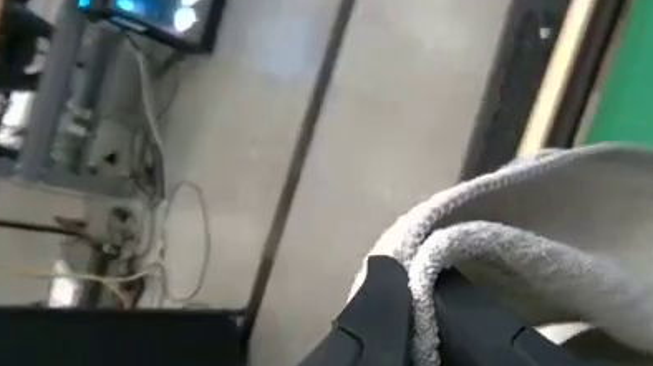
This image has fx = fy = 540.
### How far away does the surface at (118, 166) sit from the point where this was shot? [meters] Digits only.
2.83

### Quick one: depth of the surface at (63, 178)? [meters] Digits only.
2.61

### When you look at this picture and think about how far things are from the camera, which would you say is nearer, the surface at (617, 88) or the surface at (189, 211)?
surface at (617, 88)

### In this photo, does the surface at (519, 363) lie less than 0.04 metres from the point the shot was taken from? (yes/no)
no

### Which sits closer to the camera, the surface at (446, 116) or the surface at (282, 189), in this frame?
surface at (446, 116)

